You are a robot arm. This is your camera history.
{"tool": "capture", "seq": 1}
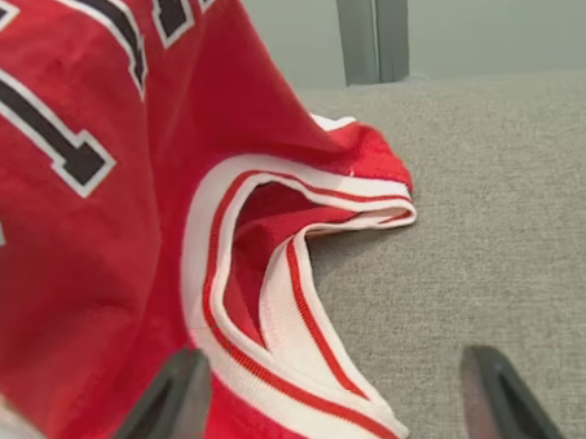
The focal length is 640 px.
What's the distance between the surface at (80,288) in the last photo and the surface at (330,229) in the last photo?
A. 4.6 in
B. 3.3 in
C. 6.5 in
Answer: A
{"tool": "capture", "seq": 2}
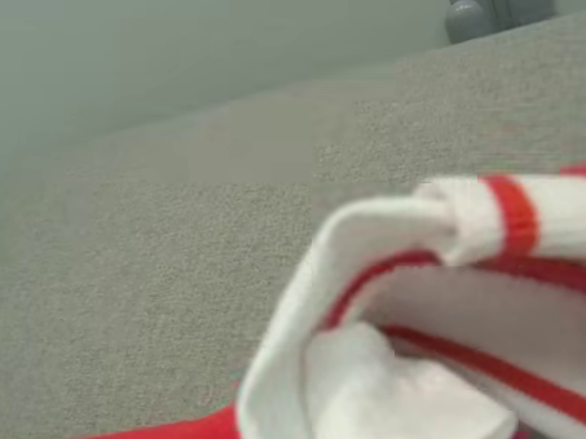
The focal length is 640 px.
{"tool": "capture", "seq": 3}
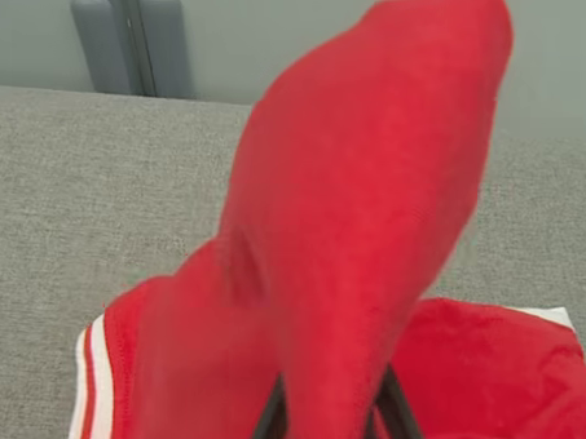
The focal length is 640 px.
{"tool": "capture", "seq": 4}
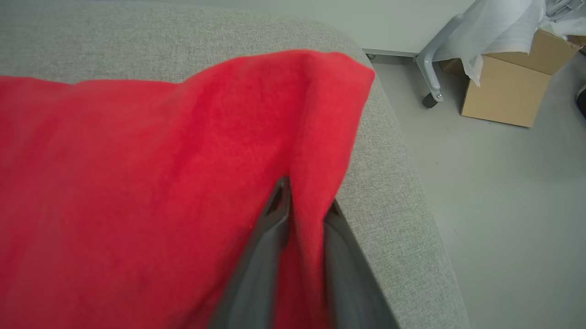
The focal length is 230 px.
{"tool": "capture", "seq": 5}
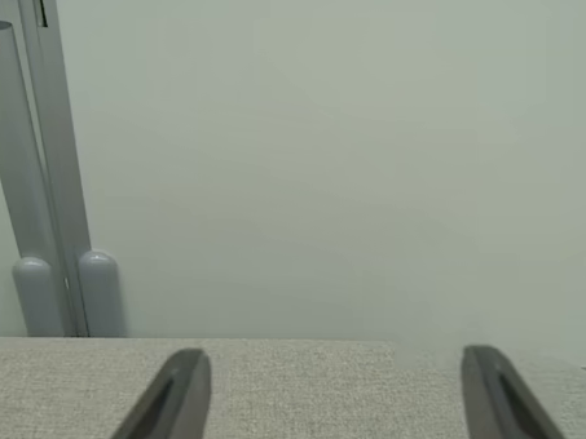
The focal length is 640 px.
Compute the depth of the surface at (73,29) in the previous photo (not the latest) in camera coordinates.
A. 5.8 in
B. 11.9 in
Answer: A
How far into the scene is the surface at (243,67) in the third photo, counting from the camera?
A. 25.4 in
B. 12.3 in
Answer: A
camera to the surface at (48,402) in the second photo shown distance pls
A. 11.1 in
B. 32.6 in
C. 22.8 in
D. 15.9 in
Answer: A
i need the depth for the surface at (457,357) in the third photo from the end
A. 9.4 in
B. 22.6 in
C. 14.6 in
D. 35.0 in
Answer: A
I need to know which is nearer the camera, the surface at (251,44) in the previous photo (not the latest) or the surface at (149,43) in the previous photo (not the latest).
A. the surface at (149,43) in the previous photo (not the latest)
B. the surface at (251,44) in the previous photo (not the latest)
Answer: A
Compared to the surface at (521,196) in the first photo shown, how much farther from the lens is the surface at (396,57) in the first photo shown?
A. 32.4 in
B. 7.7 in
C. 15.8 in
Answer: C
